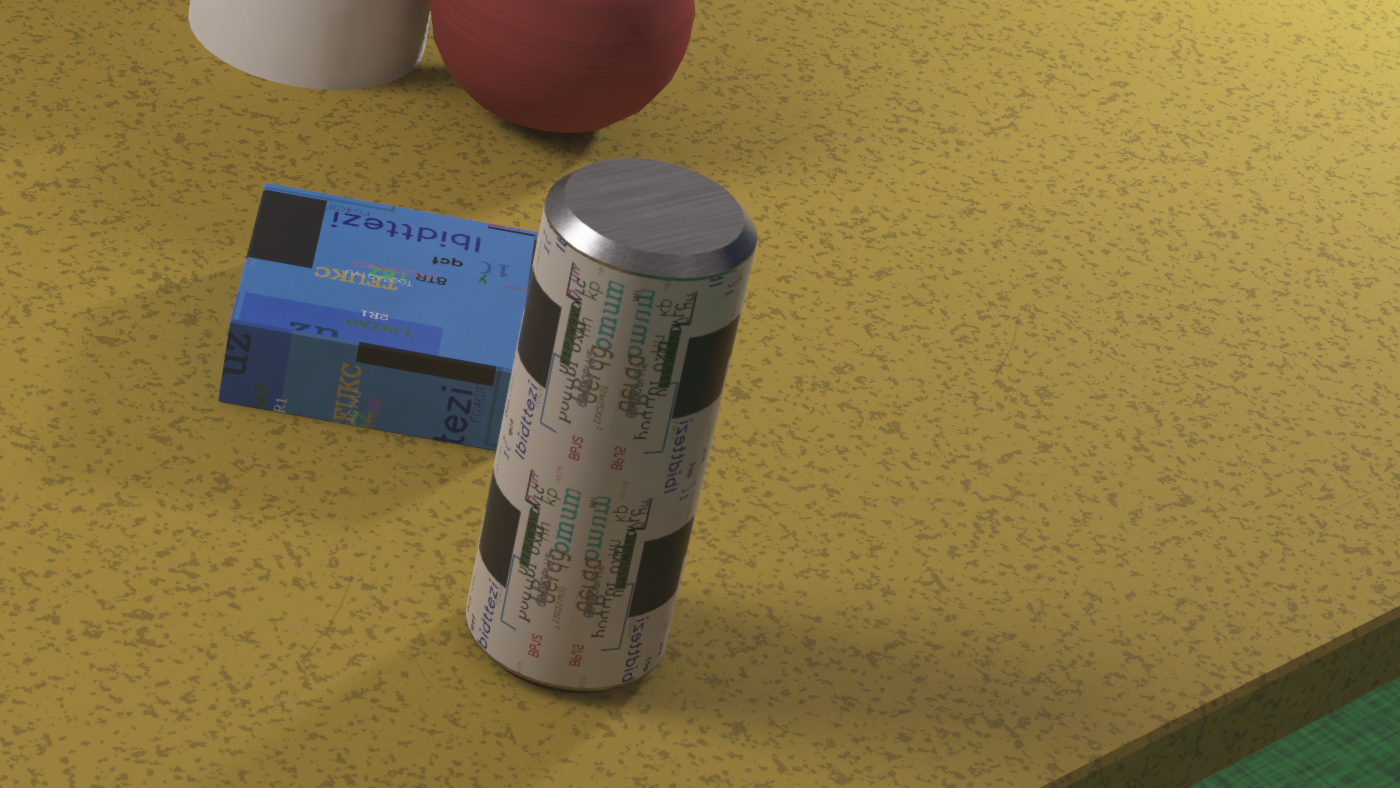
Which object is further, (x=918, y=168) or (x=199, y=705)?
(x=918, y=168)

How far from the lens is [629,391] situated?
3.475ft

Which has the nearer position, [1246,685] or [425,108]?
[1246,685]

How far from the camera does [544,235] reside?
3.471 ft

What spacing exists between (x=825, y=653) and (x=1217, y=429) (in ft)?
0.616

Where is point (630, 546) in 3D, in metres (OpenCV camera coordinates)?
(-0.017, 0.038, 1.086)

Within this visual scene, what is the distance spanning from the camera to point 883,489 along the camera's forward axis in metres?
1.221

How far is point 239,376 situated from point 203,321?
0.144 feet

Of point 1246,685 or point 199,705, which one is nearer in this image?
point 199,705

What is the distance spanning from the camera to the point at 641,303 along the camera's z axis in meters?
1.045

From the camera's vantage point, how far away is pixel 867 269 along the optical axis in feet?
4.337

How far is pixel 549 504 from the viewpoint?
108.1 cm

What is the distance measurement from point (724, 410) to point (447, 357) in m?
0.095

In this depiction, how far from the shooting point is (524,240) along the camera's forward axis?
1.245 meters

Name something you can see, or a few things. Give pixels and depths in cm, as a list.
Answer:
- can (608, 422): 106.4 cm

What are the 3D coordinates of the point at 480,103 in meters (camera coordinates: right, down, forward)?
(-0.068, -0.090, 1.342)

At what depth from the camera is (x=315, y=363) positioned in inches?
46.73

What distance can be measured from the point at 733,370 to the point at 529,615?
180 mm
